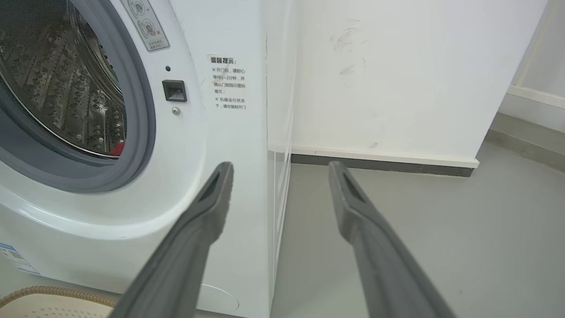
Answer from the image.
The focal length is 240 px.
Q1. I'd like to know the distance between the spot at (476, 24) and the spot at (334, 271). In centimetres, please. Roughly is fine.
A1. 76 centimetres

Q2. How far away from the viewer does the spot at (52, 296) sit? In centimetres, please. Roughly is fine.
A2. 38 centimetres

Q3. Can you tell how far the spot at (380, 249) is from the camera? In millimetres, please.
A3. 71 millimetres

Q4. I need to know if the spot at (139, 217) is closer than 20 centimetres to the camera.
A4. no

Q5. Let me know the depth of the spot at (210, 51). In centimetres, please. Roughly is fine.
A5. 20 centimetres

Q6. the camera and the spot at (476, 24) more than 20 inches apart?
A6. yes

